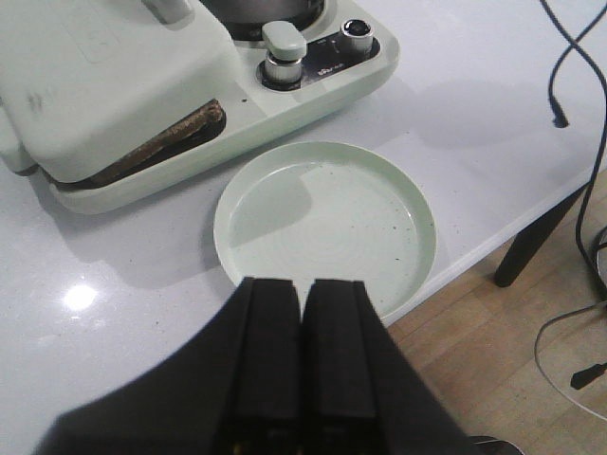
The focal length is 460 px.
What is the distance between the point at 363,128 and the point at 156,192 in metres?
0.216

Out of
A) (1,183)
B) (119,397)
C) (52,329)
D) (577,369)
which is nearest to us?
(119,397)

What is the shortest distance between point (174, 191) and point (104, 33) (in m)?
0.139

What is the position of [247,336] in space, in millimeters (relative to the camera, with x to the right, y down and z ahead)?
(-11, 25, 89)

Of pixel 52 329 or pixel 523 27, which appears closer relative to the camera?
pixel 52 329

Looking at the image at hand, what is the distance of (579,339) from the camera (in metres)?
1.189

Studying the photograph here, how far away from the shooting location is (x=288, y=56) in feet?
1.276

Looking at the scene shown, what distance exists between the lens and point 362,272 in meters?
0.378

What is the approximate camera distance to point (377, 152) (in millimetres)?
463

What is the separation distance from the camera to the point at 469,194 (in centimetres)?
43.8

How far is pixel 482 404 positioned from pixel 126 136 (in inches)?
41.84

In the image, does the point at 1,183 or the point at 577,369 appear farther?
the point at 577,369

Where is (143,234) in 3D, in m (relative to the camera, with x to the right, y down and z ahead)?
(-0.135, 0.024, 0.392)

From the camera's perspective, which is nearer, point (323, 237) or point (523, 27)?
point (323, 237)

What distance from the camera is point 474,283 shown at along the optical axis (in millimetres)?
1262

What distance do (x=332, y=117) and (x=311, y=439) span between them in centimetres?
43.6

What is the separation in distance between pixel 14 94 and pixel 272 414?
353mm

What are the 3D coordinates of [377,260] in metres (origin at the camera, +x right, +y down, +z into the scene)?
(0.061, 0.045, 0.385)

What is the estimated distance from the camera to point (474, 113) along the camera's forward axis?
1.650ft

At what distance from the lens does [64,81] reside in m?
0.334

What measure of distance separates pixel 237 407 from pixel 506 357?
1.245 m

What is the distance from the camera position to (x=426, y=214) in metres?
0.400

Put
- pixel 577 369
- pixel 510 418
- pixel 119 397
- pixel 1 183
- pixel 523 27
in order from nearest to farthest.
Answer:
pixel 119 397 < pixel 1 183 < pixel 523 27 < pixel 510 418 < pixel 577 369
